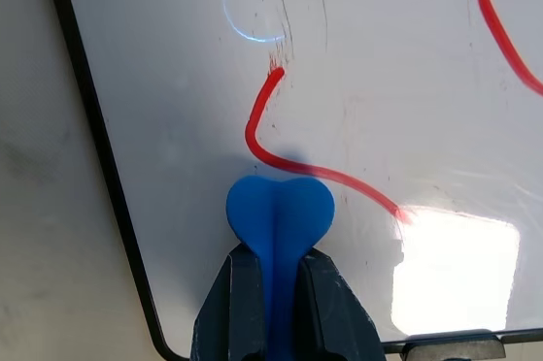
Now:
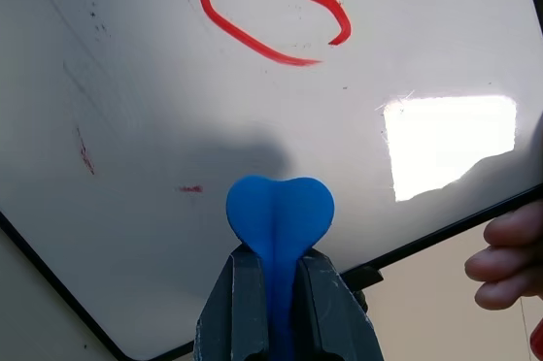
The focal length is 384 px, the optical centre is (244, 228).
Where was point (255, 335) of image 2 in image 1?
on the gripper
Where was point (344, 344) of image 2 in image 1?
on the gripper
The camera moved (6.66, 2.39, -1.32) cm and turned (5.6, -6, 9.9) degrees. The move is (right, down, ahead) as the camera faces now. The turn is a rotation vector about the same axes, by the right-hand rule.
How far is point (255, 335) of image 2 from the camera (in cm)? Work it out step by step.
In image 1: it moves with the camera, so can't triangulate
Depth by eye: about 7.9 cm
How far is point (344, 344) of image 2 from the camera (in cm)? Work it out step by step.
In image 1: it moves with the camera, so can't triangulate
Depth by eye: about 7.8 cm
